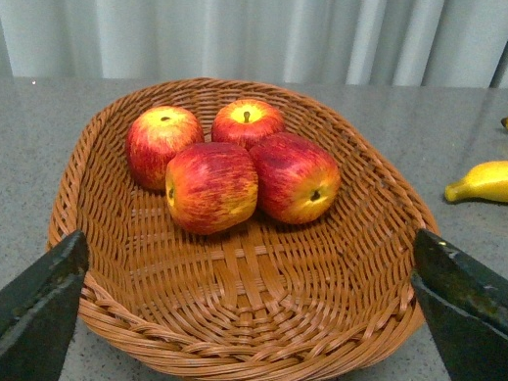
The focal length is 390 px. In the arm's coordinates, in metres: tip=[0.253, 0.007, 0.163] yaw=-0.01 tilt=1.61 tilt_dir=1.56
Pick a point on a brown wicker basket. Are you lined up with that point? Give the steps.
Brown wicker basket: pixel (262, 301)
Spot straight below the gripper: below the picture
Offset right in the picture ≈ 0.031 m
Offset up in the picture ≈ 0.098 m
Picture right, in the arm's axes = (cos(yaw), sin(yaw)) = (cos(-0.01), sin(-0.01)) = (1.000, -0.010)
Picture up, in the arm's axes = (-sin(yaw), cos(yaw)) = (0.010, 1.000)
Move = offset right × picture right + offset up × picture up = 0.031 × (1.000, -0.010) + 0.098 × (0.010, 1.000) = (0.032, 0.098) m
Target = tip + move = (0.253, 0.007) + (0.032, 0.098) = (0.285, 0.105) m
Length of the move = √(0.032² + 0.098²) = 0.103 m
Lined up (within 0.02 m)? 0.103 ≥ 0.02, so no
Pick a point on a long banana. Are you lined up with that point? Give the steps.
Long banana: pixel (490, 180)
Spot straight below the gripper: below the picture
Offset right in the picture ≈ 0.260 m
Offset up in the picture ≈ 0.226 m
Picture right, in the arm's axes = (cos(yaw), sin(yaw)) = (cos(-0.01), sin(-0.01)) = (1.000, -0.010)
Picture up, in the arm's axes = (-sin(yaw), cos(yaw)) = (0.010, 1.000)
Move = offset right × picture right + offset up × picture up = 0.260 × (1.000, -0.010) + 0.226 × (0.010, 1.000) = (0.262, 0.223) m
Target = tip + move = (0.253, 0.007) + (0.262, 0.223) = (0.515, 0.230) m
Length of the move = √(0.262² + 0.223²) = 0.344 m
Lined up (within 0.02 m)? 0.344 ≥ 0.02, so no
